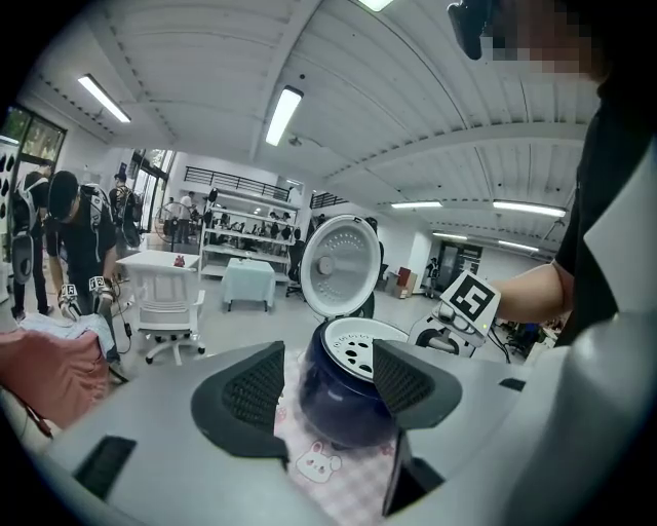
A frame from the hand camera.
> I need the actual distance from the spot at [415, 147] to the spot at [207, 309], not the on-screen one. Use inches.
~142 in.
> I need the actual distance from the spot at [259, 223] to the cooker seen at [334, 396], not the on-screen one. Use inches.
~142 in.
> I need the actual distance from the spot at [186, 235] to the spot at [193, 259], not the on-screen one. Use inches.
~83 in.
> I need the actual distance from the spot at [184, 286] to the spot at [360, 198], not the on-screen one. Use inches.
~174 in.
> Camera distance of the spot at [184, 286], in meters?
~0.82 m.
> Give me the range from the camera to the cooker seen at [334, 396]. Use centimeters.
~21 cm.
